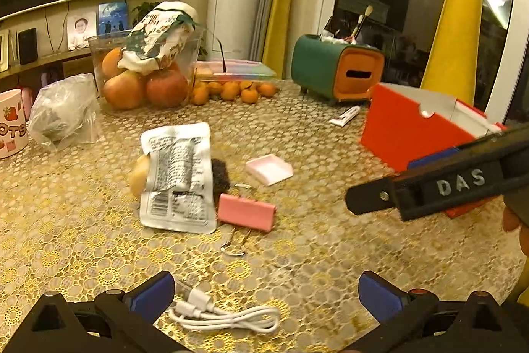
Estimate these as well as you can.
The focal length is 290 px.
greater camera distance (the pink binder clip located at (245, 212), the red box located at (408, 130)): red box
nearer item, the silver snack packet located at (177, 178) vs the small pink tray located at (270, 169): silver snack packet
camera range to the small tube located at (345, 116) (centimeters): 51.7
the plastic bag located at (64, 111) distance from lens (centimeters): 32.0
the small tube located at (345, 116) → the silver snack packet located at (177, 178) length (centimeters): 38.9
